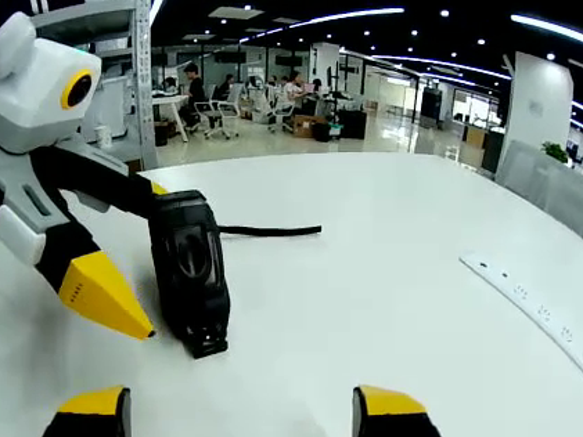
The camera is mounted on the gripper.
Which is closest to the camera between the point at column 259, row 408 and the strap? Reply in plain English. Write "missing" for anything that's not in the picture.
The point at column 259, row 408, I think.
Please give distance of the point at column 100, row 227 from the point at column 405, row 145. In cm, please. Reply in plain English.
~481.7 centimeters
Is the separation between the point at column 331, row 201 and the camera under 20 centimeters?
no
